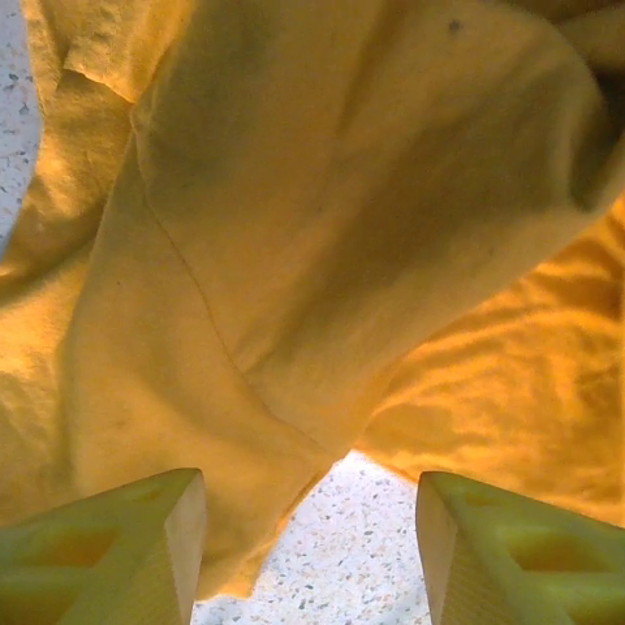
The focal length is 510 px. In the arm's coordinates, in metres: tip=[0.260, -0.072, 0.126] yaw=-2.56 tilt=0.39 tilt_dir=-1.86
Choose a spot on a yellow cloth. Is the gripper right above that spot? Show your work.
Yellow cloth: pixel (296, 207)
Where the gripper would land: (236, 358)
Error right in the picture: about 0.021 m
Error up in the picture: about 0.050 m
Picture right, in the arm's axes = (cos(yaw), sin(yaw)) = (cos(-2.56), sin(-2.56)) = (-0.836, -0.549)
Picture up, in the arm's axes = (-sin(yaw), cos(yaw)) = (0.549, -0.836)
Move = error right * picture right + error up * picture up = 0.021 * (-0.836, -0.549) + 0.050 * (0.549, -0.836) = (0.010, -0.053) m
New position = tip + move = (0.260, -0.072) + (0.010, -0.053) = (0.270, -0.125) m
Distance to move = sqrt(0.010^2 + (-0.053)^2) = 0.054 m
Lined up (within 0.02 m)? 0.054 >= 0.02, so no
